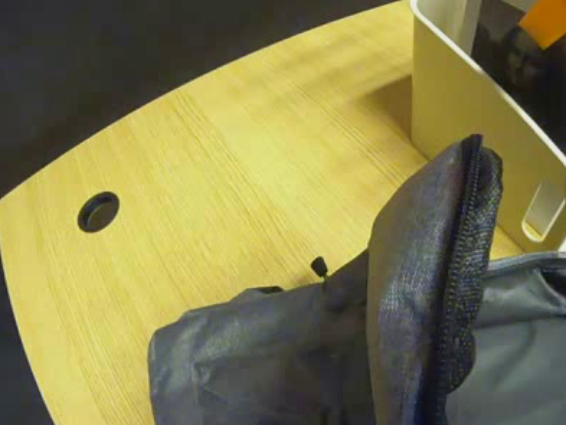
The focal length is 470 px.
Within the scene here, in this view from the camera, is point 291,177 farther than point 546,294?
Yes

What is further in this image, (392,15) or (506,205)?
(392,15)

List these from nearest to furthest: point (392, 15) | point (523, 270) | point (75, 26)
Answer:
point (523, 270) → point (75, 26) → point (392, 15)

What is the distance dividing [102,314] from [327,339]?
0.224 metres

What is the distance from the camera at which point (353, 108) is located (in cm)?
51.5

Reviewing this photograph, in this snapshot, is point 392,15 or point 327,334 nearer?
point 327,334

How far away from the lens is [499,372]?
29.9 centimetres

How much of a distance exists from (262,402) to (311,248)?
0.164m

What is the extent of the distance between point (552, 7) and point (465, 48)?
0.440ft

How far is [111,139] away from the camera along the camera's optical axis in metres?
0.553

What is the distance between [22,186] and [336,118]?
1.347 feet

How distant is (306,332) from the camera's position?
34.6cm

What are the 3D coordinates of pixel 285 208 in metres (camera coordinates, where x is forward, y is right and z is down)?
(0.449, 0.002, -0.005)

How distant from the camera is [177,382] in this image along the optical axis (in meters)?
0.331

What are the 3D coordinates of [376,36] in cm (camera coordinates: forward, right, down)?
(59.4, 11.4, -28.1)

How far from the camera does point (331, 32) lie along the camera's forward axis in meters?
0.613

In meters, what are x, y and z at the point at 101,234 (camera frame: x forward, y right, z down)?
(0.472, -0.198, 0.020)

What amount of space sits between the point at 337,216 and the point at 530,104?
0.686ft

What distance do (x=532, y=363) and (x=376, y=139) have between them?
0.995 ft

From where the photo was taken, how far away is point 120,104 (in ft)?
1.818

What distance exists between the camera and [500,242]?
39.0cm

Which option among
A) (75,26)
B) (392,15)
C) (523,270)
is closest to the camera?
(523,270)

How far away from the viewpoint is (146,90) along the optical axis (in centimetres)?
56.0
